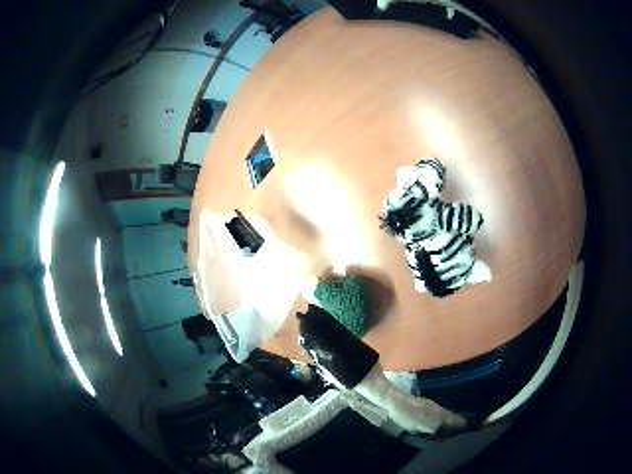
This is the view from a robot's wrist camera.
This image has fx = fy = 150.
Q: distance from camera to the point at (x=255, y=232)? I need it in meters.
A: 0.269
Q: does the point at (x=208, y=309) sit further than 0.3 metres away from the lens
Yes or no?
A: Yes
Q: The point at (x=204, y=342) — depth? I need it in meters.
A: 2.686
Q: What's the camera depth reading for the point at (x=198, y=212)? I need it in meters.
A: 1.089
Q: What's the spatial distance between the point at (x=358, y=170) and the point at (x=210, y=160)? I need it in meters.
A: 1.026
